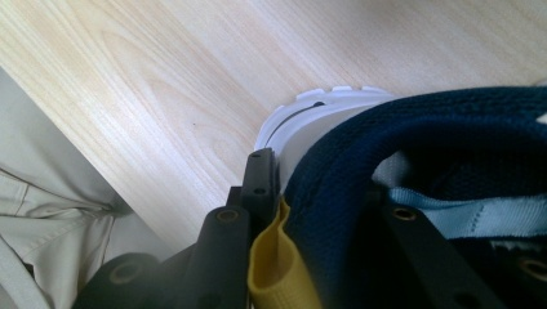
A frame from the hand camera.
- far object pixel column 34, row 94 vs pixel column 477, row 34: pixel column 34, row 94
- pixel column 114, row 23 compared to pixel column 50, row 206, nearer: pixel column 114, row 23
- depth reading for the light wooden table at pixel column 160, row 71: 164 mm
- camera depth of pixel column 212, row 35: 155 mm
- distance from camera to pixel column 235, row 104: 158 mm
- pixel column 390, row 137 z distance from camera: 76 mm
